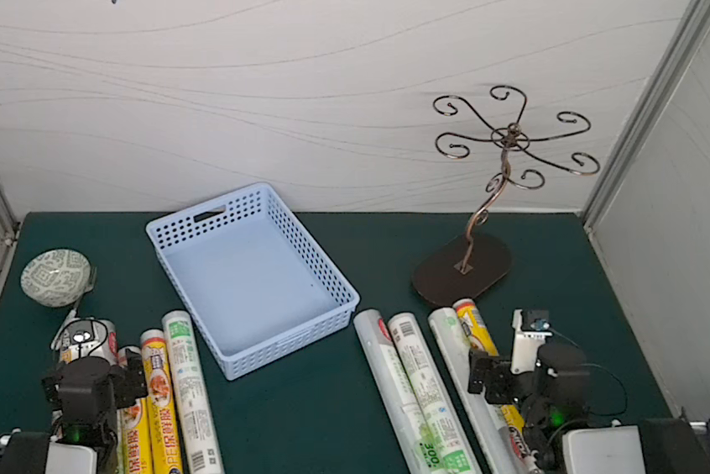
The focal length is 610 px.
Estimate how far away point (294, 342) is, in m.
1.008
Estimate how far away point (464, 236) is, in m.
1.055
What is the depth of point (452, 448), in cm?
88.4
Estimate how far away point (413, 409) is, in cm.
93.3
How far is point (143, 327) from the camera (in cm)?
103.0
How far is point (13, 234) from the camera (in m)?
1.242
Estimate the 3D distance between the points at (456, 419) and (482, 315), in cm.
22.0
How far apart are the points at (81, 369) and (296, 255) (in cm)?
51.6
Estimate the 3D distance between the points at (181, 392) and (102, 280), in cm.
30.6
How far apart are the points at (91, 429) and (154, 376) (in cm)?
23.0
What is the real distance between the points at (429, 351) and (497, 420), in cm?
14.9
